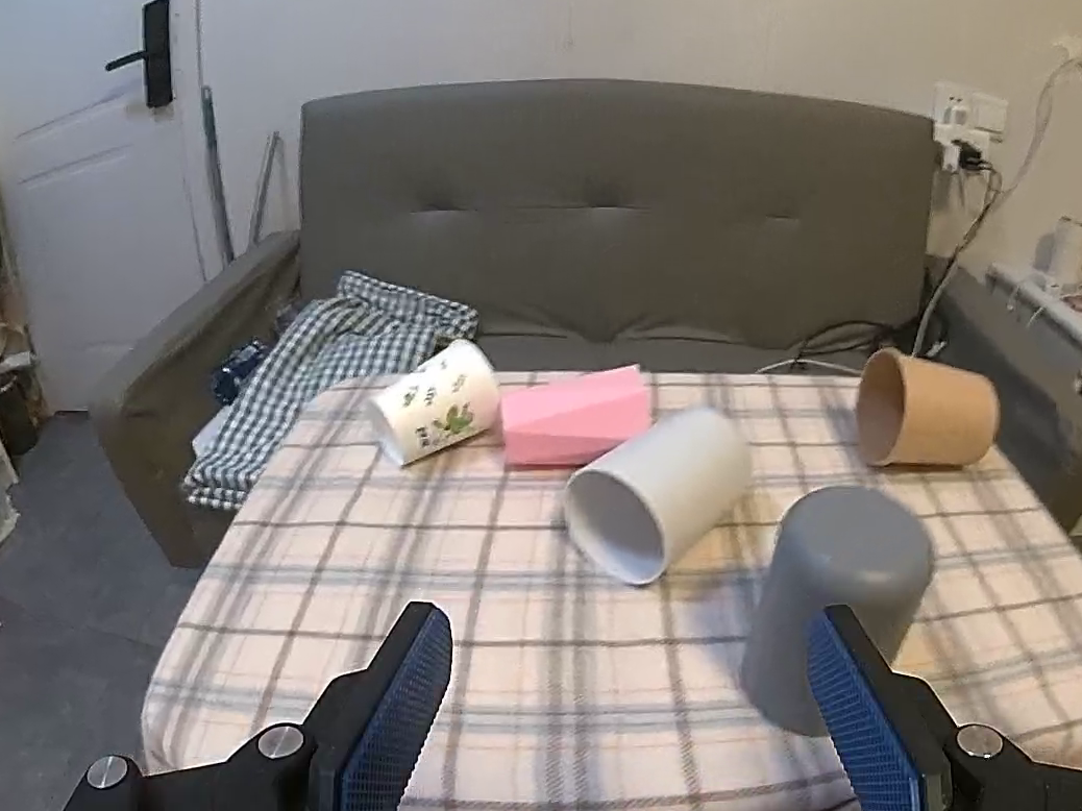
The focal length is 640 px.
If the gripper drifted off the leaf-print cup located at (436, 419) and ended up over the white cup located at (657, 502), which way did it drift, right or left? right
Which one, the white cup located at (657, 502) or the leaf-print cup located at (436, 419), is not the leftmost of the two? the white cup
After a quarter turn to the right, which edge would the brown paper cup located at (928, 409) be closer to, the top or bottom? bottom
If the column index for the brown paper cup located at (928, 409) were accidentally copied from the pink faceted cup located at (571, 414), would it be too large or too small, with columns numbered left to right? too small
